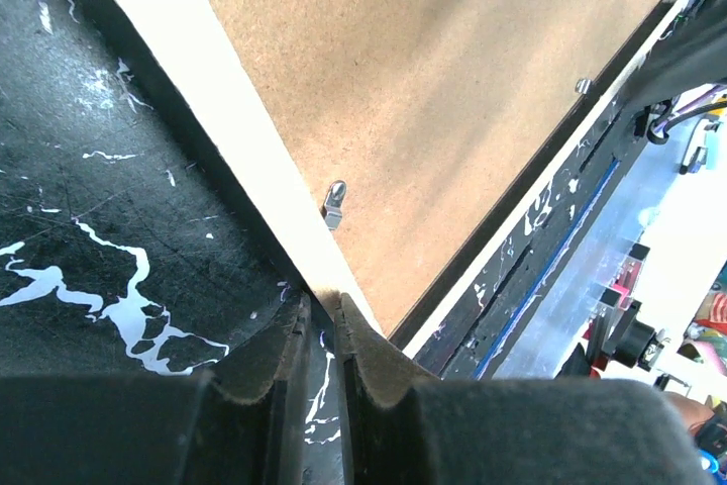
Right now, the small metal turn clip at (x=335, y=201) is 3.4 cm from the gripper tips.
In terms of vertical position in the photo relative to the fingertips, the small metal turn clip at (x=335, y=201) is further up.
